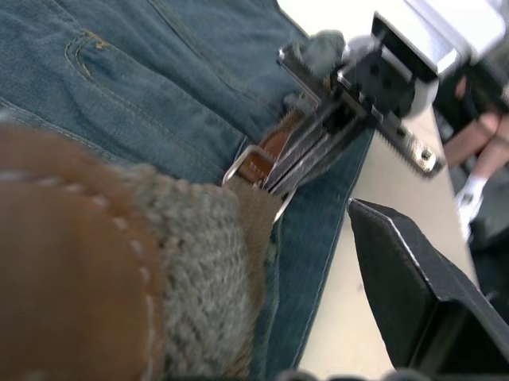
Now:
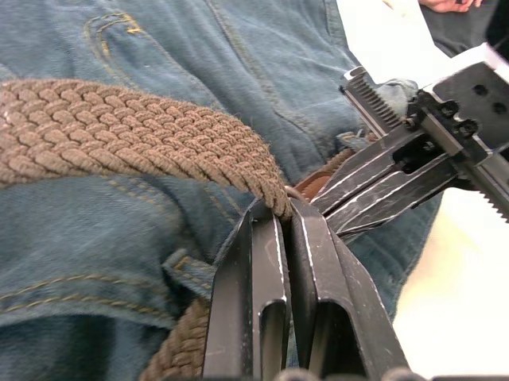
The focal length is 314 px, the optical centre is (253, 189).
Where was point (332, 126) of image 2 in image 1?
[277, 92]
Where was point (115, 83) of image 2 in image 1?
[107, 100]
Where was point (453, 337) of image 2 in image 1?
hidden
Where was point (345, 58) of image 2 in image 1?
[278, 19]
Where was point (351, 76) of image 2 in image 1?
[284, 53]
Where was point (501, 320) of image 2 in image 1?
[418, 205]
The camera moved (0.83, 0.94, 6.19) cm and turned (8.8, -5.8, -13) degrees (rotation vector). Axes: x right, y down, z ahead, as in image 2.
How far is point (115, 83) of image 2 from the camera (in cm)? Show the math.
In image 1: (107, 100)
Lens distortion: small
Corrected for the turn = (107, 100) rotated by (-8.8, 5.8, 13) degrees = (165, 128)
Disparity in x = 165 - 115 = 50 px
Pixels from centre = 165 - 253 = -88 px
Depth = (focal length · move right - pixels from centre · move ahead) / disparity = (314 · 0.83 - (-88) · 6.19) / 50 = (260.62 - (-544.72)) / 50 = 805.34 / 50 = 16.1 cm
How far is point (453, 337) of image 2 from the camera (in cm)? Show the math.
In image 1: hidden, so can't triangulate
Depth ≈ 16.5 cm
